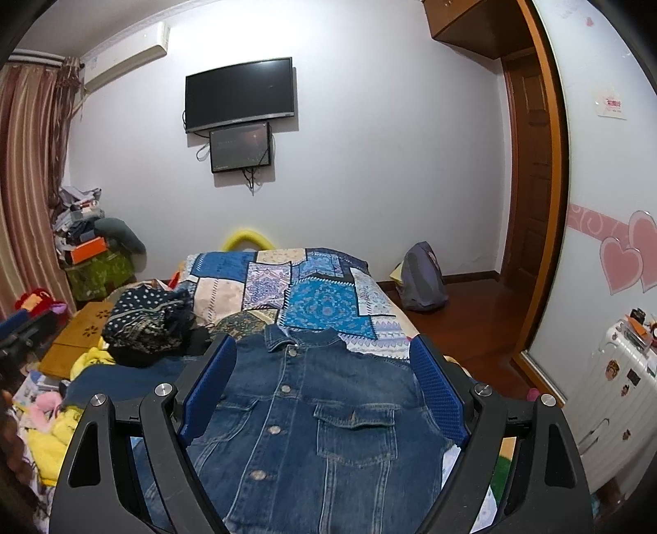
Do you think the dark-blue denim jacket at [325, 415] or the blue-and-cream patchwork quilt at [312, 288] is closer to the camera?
The dark-blue denim jacket
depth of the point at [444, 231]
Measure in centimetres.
177.2 centimetres
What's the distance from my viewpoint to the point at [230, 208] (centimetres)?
158.8 centimetres
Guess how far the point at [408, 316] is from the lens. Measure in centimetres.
153.5 centimetres
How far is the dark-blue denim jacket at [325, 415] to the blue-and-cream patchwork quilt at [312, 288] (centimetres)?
47.6 centimetres
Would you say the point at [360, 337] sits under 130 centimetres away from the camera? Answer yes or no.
Yes
